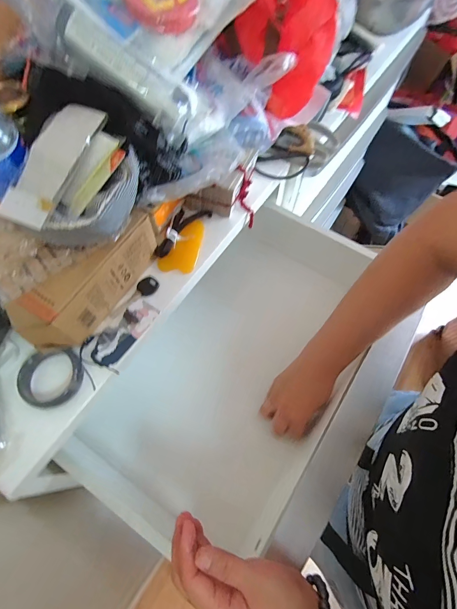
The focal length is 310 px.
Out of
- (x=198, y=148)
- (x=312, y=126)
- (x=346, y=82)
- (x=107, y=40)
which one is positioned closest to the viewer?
(x=107, y=40)

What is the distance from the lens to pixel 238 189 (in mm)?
448

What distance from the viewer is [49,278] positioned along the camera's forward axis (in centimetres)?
32.6

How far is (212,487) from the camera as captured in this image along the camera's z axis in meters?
0.49

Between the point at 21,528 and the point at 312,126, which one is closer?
the point at 21,528

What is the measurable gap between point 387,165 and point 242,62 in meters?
0.83

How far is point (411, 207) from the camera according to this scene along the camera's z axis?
1160mm

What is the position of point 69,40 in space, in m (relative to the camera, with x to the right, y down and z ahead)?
(-0.154, -0.254, 0.310)

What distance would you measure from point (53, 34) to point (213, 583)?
52.5cm

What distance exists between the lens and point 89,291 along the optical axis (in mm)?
343

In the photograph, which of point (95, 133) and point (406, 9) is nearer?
point (95, 133)

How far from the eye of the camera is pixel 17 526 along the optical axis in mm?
318

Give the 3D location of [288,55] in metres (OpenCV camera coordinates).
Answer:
(0.072, -0.301, 0.396)

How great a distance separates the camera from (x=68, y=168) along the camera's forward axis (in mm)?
306

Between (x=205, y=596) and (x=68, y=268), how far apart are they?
32.9 cm

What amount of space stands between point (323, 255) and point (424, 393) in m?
0.38

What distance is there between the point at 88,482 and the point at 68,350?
0.565ft

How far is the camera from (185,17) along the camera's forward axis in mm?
353

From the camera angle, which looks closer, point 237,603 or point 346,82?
point 237,603

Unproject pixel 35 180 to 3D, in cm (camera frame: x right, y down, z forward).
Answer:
(-18.4, -11.7, 29.9)

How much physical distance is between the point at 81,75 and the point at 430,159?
1097 millimetres

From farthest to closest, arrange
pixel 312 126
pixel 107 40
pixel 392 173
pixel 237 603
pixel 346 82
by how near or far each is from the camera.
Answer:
1. pixel 392 173
2. pixel 346 82
3. pixel 312 126
4. pixel 107 40
5. pixel 237 603

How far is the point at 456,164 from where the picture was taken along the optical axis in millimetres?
1055
